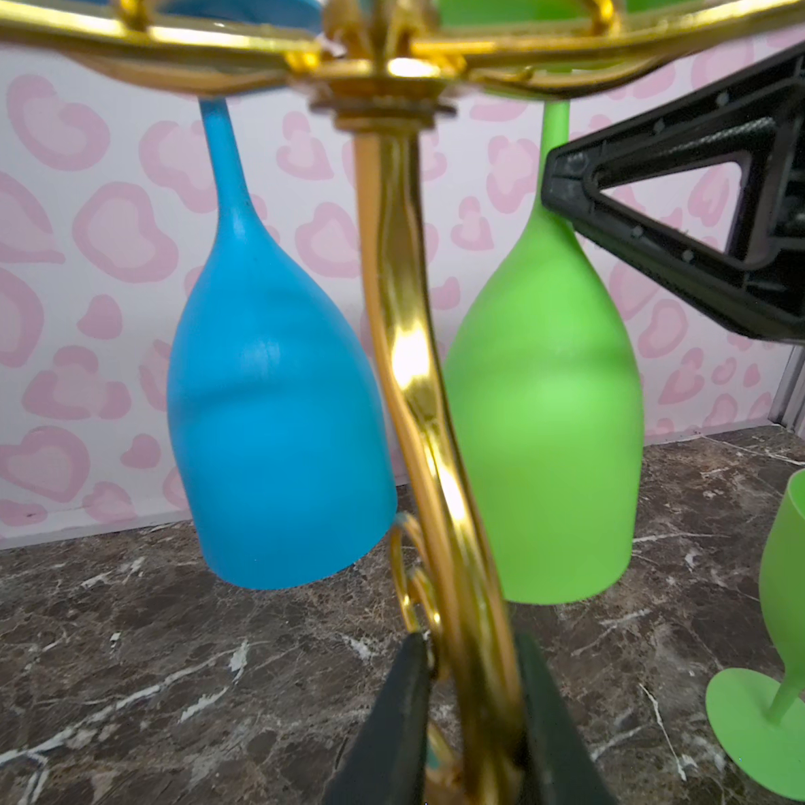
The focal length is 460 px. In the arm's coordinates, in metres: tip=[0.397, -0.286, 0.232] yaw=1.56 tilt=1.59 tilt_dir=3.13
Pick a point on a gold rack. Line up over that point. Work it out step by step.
Gold rack: at (204, 58)
Spot straight below the gripper: (461, 661)
Offset right in the image ≈ -0.040 m
Offset up in the image ≈ 0.011 m
Image right, in the arm's axes = (cos(yaw), sin(yaw)) = (cos(1.56), sin(1.56)) = (0.011, 1.000)
Image up, in the arm's axes = (-sin(yaw), cos(yaw)) = (-1.000, 0.011)
Move = offset right * image right + offset up * image up = -0.040 * (0.011, 1.000) + 0.011 * (-1.000, 0.011) = (-0.011, -0.040) m
Goal = tip + move = (0.397, -0.286) + (-0.011, -0.040) = (0.386, -0.326) m
Length of the move = sqrt((-0.011)^2 + (-0.040)^2) = 0.041 m
Lined up before the move (within 0.02 m)? 0.041 >= 0.02, so no
